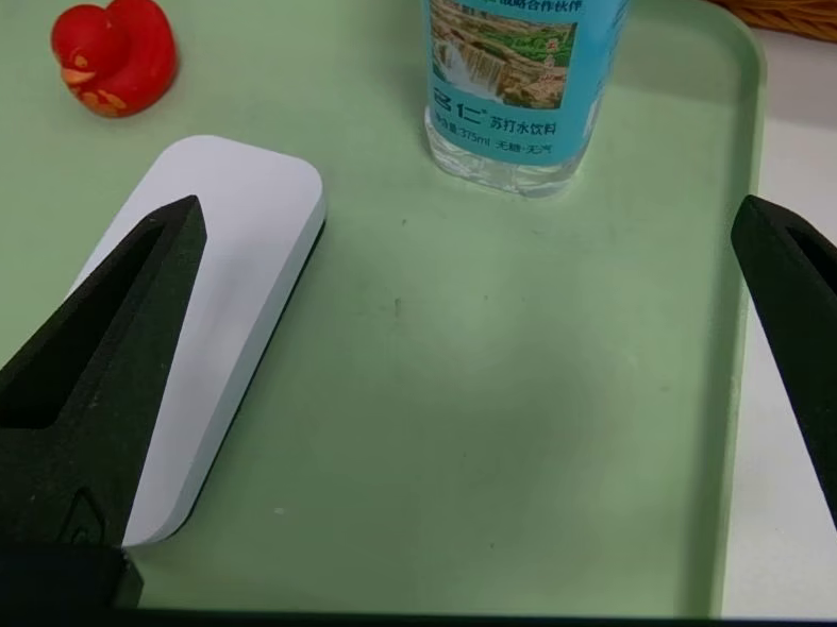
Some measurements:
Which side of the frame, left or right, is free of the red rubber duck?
right
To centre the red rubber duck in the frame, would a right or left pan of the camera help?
left
